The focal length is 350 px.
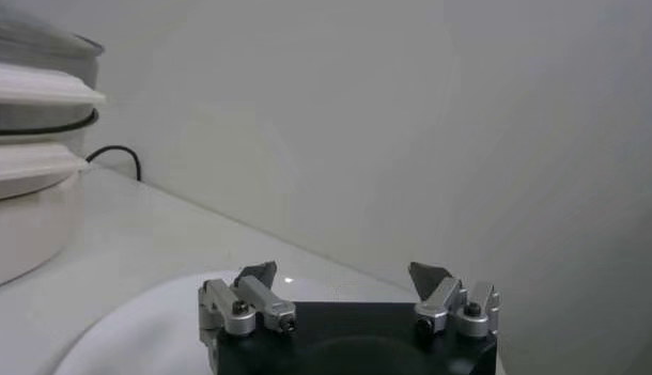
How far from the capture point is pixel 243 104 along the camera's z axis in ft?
1.805

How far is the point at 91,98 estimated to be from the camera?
0.273 metres

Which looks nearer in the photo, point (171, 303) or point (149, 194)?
point (171, 303)

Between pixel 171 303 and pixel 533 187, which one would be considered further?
pixel 533 187

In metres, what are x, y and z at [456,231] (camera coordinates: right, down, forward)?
(0.190, 0.063, 0.506)

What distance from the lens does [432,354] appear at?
132mm

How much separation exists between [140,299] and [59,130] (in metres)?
0.162

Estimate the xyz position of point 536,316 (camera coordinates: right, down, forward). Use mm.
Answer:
(305, 188, 503)

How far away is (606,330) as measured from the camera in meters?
0.484

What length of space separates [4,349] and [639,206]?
67.7 centimetres

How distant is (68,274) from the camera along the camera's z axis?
357mm

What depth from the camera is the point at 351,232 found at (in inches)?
21.55

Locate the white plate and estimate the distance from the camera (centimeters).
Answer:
(132, 336), 28.5 centimeters

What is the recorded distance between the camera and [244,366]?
0.402 ft

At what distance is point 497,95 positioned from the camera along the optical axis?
0.457m

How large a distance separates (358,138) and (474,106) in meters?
0.163

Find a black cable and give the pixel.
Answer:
(138, 163)

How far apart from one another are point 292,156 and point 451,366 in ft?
1.465

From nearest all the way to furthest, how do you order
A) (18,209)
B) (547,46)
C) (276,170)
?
(18,209) < (547,46) < (276,170)
